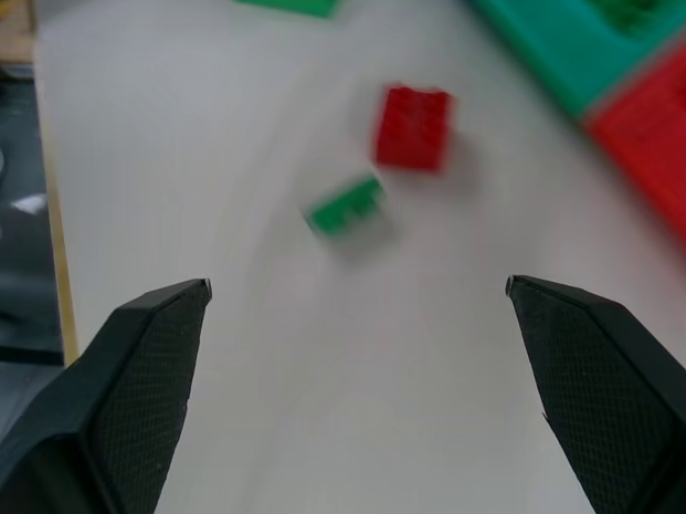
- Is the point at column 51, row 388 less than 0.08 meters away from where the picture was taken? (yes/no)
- Yes.
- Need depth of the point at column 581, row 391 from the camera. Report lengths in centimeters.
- 7.4 centimeters.
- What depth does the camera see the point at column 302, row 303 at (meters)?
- 0.188 meters.
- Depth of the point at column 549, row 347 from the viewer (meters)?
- 0.086 meters.
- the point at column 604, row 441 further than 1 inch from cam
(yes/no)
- Yes.
